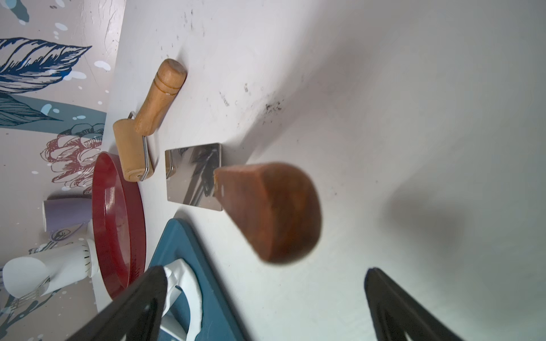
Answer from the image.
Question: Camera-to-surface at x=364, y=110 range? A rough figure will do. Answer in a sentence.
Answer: That's 0.12m.

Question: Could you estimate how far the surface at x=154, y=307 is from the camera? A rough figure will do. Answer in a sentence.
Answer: Its depth is about 0.09m.

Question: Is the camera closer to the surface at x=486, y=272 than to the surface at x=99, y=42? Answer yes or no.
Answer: Yes.

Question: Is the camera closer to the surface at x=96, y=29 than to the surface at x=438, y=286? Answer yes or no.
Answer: No.

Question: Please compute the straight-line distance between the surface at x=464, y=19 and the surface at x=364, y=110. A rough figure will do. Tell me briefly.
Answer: roughly 0.06m

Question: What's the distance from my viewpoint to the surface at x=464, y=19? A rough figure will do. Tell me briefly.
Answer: Looks like 0.09m.

